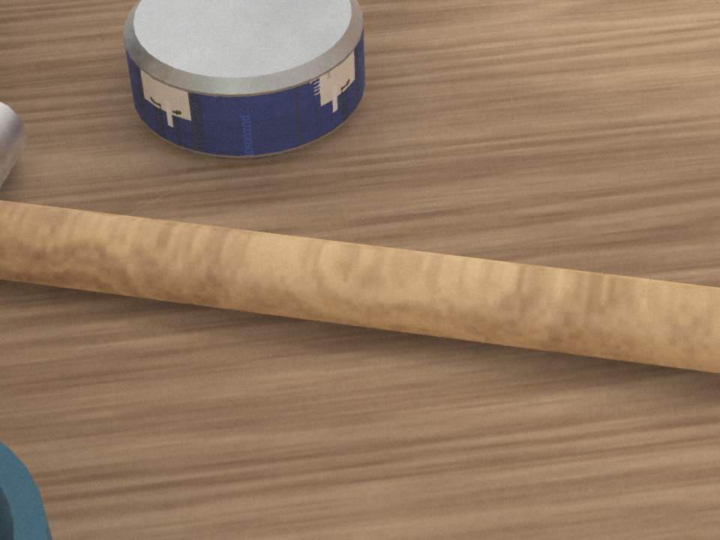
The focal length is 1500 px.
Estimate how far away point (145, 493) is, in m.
0.415
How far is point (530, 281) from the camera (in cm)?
43.7
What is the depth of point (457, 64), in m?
0.562
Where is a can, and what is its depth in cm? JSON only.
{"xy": [245, 72], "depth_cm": 50.2}
